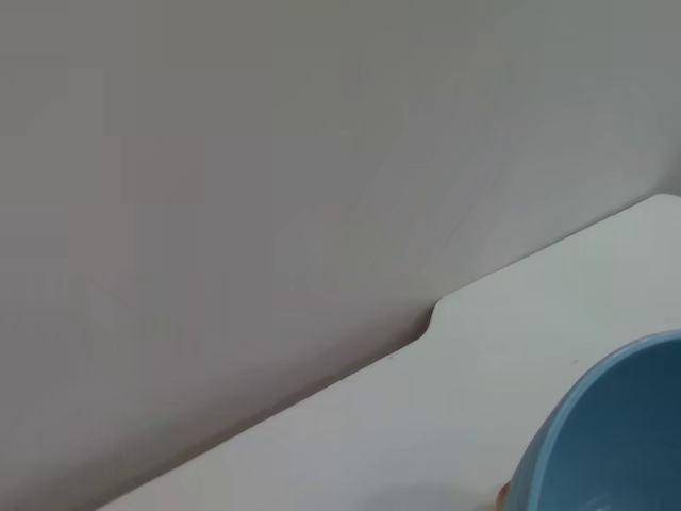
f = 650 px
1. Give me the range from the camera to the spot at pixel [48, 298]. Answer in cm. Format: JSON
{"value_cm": 27.6}
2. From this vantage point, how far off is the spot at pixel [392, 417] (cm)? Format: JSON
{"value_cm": 40.1}
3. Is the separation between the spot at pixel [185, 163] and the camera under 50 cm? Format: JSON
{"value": true}
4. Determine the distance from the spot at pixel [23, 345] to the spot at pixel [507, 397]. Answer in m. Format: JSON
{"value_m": 0.291}
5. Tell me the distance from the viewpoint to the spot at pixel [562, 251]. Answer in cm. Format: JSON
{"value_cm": 58.7}
